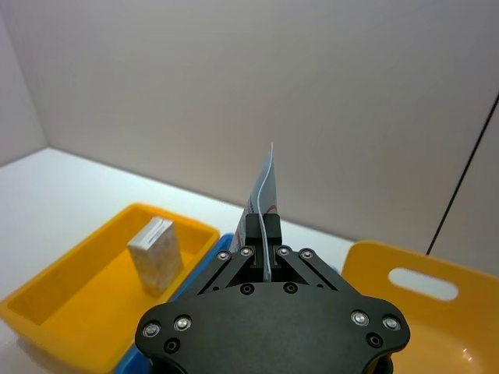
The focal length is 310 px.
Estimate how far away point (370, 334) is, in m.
0.104
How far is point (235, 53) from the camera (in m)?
0.446
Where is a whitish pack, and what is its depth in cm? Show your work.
Location: (158, 250)
Opposite edges: (134, 265), (179, 248)
Size in pixels = √((179 − 134)² + (265 − 248)²) = 48 px
Actual size ≈ 6.5 cm
Depth = focal length × actual size / size in pixels = 310 × 6.5 / 48 = 42.0 cm
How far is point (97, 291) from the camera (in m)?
0.447
